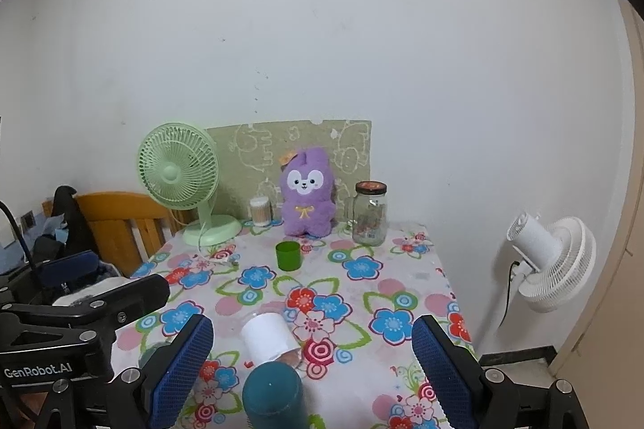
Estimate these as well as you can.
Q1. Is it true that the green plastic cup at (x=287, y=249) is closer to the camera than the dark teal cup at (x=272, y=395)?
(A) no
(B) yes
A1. A

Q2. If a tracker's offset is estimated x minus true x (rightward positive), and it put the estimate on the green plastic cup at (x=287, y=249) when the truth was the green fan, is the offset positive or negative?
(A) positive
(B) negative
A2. A

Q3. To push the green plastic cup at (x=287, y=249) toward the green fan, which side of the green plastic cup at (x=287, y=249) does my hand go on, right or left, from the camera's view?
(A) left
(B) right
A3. B

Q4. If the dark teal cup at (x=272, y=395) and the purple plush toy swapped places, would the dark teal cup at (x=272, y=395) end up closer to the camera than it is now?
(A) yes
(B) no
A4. B

